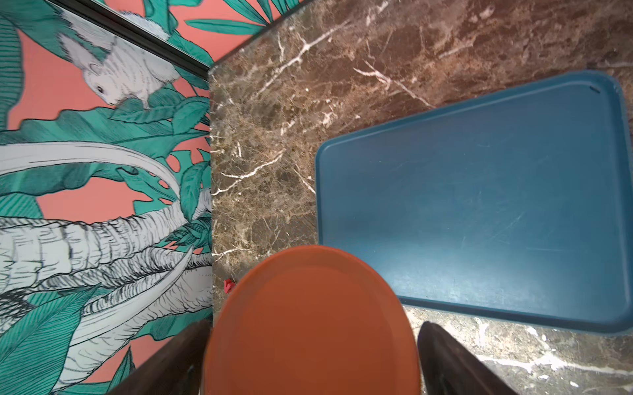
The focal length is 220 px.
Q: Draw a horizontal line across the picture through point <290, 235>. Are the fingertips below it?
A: Yes.
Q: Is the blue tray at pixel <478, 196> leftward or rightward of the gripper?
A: Right.
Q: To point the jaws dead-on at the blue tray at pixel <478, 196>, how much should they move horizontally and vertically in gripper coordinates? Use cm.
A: 22 cm to the right, then 4 cm down.
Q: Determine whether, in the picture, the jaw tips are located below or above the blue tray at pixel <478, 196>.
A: Below.
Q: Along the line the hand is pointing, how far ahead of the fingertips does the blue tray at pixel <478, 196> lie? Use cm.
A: 21 cm.
